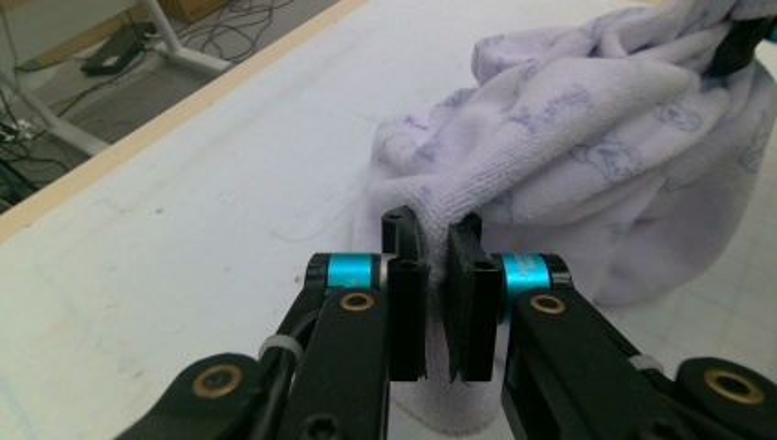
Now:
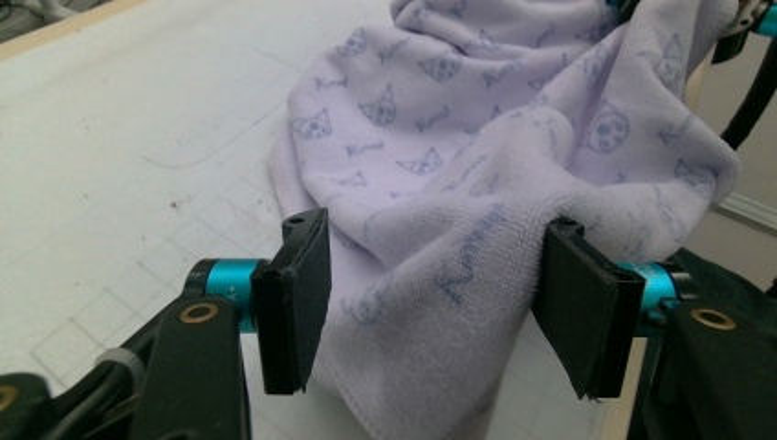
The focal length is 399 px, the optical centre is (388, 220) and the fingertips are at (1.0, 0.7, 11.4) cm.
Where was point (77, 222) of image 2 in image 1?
[222, 295]
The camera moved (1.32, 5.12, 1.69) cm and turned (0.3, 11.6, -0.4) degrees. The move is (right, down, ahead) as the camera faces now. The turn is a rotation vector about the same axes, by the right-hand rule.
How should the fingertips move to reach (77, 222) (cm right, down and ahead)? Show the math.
Same point in image 1: (222, 295)
Lens distortion: small
Corrected for the turn = (222, 295) rotated by (-0.3, -11.6, 0.4) degrees = (116, 304)
Parallax in y = 304 − 222 = 82 px
Pixels from centre = 304 − 220 = 84 px
Depth = (focal length × move down − pixels from centre × move ahead) ÷ parallax = (399 × 5.12 − 84 × 1.69) ÷ 82 = (2042.88 − 141.96) ÷ 82 = 1900.92 ÷ 82 = 23.2 cm
Right of the camera ≈ -18.3 cm
Down from the camera ≈ 0.1 cm
From the fingertips = (right, down, depth) − fingertips = (-18.3, 0.1, 23.2) − (1.0, 0.7, 11.4) = (-19.3, -0.6, 11.8) cm
Would the fingertips close on that exact spot? no
